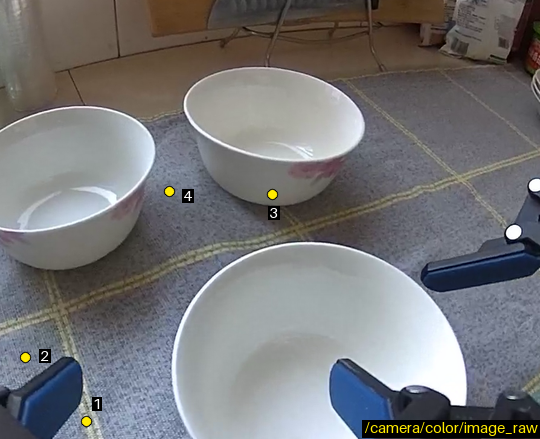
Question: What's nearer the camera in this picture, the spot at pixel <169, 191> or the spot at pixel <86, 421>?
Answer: Measured from the camera, the closer of the spot at pixel <169, 191> and the spot at pixel <86, 421> is the spot at pixel <86, 421>.

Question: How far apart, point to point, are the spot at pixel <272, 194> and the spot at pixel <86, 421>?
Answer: As the crow flies, the spot at pixel <272, 194> to the spot at pixel <86, 421> is 15.8 cm.

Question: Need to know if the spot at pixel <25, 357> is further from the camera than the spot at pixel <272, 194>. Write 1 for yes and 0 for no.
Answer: 0

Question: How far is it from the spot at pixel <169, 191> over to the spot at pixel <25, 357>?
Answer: From the spot at pixel <169, 191> to the spot at pixel <25, 357> it is 13.5 cm.

